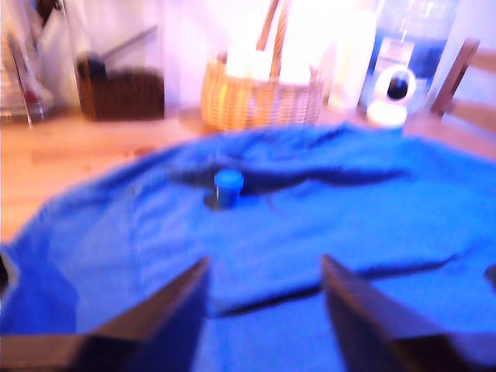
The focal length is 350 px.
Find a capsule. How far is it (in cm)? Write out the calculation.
Location: (227, 187)
Edge pixels: (229, 169), (229, 208)
Apparent size = 208 - 169 = 39 px
Real size ≈ 4.9 cm
Distance = focal length · real size / apparent size = 350 · 4.9 / 39 = 44.0 cm
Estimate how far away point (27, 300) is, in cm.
25.5
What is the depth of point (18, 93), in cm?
55.1
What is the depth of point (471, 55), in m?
0.883
